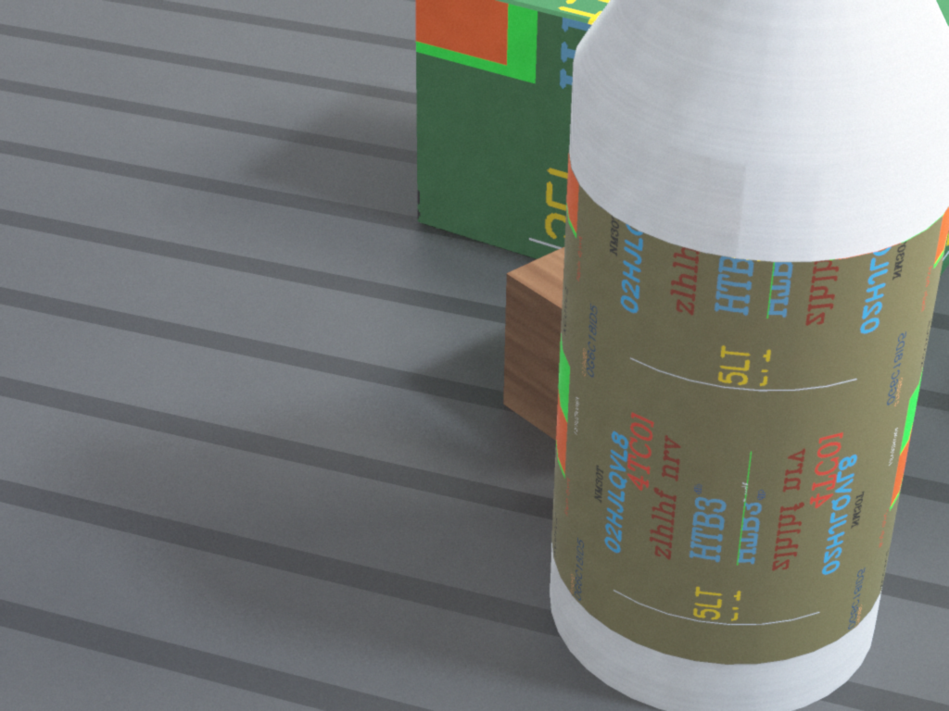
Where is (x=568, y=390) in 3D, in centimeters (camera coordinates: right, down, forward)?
(1.8, 0.6, 34.6)

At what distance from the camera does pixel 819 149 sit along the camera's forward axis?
290mm

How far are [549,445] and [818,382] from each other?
0.124m

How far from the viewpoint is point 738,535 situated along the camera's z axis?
0.334 meters

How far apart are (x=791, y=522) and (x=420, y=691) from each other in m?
0.084

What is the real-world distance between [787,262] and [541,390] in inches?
5.35

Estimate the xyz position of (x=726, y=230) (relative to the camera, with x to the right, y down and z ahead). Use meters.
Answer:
(0.040, -0.020, 0.298)

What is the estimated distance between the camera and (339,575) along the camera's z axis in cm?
39.4

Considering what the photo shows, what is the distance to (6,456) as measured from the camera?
0.426 m

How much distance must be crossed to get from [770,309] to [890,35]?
4.8 centimetres

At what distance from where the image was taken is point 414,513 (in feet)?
1.347

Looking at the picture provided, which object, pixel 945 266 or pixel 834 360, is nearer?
pixel 834 360

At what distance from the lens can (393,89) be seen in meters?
0.577

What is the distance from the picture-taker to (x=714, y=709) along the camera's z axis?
360 mm

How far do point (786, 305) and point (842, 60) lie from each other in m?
0.041

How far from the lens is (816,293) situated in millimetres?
304

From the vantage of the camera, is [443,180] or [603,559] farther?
[443,180]

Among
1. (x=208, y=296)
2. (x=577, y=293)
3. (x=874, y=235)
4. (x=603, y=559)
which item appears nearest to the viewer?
(x=874, y=235)

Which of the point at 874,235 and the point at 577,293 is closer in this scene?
the point at 874,235

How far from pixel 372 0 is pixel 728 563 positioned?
1.123 ft

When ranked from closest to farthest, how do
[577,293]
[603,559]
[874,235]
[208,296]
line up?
1. [874,235]
2. [577,293]
3. [603,559]
4. [208,296]

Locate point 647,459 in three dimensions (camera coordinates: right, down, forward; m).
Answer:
(0.031, 0.019, 0.331)

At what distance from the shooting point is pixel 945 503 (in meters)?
0.415
